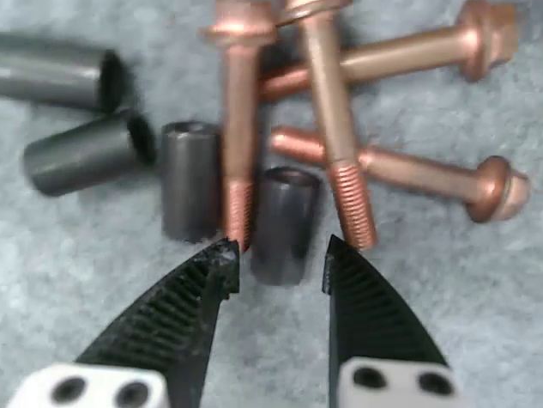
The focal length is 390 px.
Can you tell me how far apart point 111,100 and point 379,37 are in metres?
0.079

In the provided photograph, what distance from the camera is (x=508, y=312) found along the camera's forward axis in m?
0.144

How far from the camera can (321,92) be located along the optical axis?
10.3 cm

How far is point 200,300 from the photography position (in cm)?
10.1

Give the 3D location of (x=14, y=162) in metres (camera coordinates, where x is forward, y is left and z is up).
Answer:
(0.121, 0.081, 0.013)

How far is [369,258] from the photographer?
0.135 metres

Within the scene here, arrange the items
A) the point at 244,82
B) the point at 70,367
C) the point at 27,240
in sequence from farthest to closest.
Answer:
the point at 27,240
the point at 244,82
the point at 70,367

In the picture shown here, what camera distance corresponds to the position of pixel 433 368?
0.253ft

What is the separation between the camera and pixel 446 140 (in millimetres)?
120

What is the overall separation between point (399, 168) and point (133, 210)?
0.084 meters

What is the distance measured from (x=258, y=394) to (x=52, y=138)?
0.123m

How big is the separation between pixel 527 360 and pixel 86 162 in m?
0.174

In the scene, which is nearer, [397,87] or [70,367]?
[70,367]

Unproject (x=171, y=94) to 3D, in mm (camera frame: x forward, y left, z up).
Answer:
(113, 29, 32)

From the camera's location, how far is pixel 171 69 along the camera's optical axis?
0.362 ft

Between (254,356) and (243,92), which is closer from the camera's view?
(243,92)

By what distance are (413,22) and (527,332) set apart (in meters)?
0.120

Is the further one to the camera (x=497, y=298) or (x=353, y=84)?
(x=497, y=298)

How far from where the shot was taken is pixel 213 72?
0.111 m

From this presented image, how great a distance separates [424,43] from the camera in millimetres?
101

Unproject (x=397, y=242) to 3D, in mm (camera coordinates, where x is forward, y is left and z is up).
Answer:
(133, -43, -13)

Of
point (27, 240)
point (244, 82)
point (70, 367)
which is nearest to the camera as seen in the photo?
point (70, 367)
